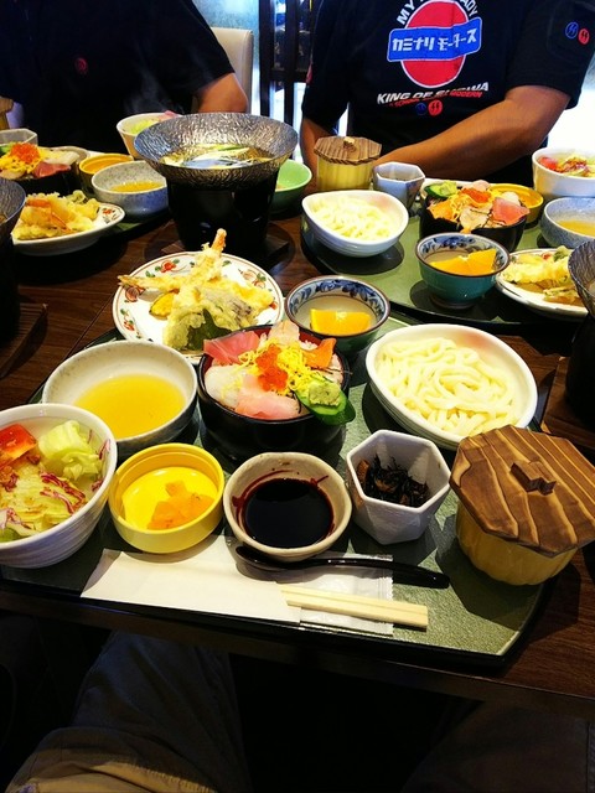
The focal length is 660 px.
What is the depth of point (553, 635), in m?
0.455
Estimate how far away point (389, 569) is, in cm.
47.5
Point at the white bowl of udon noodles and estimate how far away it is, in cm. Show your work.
Location: (450, 382)
Endpoints: (366, 364), (536, 399)
Apparent size = √((536 - 366)² + (399 - 364)²) = 174 px
True size ≈ 15.8 cm
Distance from the camera = focal length · true size / apparent size = 660 · 15.8 / 174 = 59.9 cm
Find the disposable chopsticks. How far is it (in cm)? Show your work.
Location: (357, 606)
Endpoints: (283, 594), (427, 617)
Apparent size = √((427 - 283)² + (617 - 594)²) = 146 px
True size ≈ 10.1 cm
Distance from the camera = focal length · true size / apparent size = 660 · 10.1 / 146 = 45.7 cm
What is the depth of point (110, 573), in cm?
47.7
